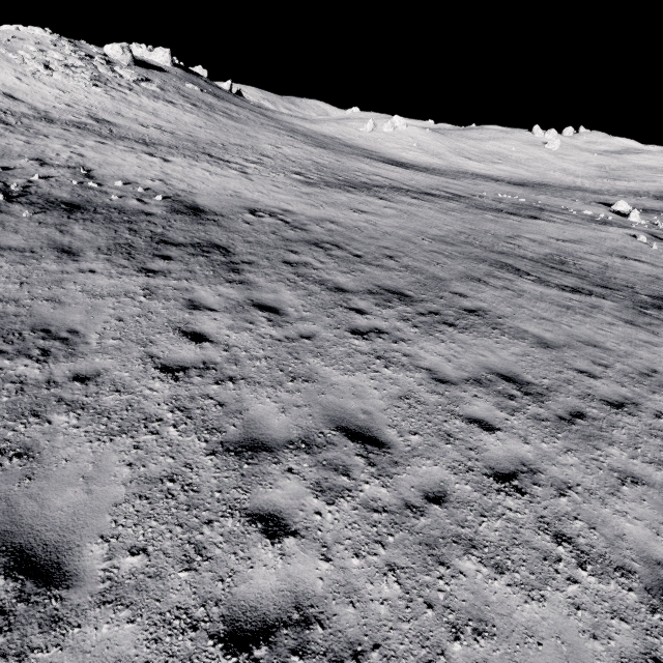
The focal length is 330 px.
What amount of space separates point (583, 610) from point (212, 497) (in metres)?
4.58

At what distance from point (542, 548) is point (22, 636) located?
18.7 feet

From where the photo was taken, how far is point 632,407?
23.9 ft

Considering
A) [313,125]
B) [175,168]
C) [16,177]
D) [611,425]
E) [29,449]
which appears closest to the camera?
[29,449]

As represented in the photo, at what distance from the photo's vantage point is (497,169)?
63.3m

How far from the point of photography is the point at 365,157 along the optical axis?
40375 mm

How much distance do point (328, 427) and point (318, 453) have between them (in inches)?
21.2

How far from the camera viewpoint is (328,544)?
3.98 metres

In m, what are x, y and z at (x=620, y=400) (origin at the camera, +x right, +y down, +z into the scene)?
(6.47, 1.55, 7.44)

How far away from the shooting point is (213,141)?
28.3 m

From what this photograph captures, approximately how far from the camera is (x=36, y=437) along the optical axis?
14.7 feet

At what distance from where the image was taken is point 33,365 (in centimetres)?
552

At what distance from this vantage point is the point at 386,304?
9.51 m

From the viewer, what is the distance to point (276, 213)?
15219 mm

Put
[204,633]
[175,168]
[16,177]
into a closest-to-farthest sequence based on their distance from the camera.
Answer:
[204,633], [16,177], [175,168]

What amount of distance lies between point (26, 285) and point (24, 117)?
2328 centimetres

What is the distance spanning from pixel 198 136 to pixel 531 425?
33.0 meters

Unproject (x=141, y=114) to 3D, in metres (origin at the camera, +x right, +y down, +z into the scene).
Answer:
(-17.39, -19.86, 30.33)

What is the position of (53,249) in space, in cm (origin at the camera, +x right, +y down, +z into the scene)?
(-748, -221, 891)

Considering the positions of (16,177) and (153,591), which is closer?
(153,591)

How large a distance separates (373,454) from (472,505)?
5.04 feet

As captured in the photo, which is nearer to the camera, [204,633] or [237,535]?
[204,633]
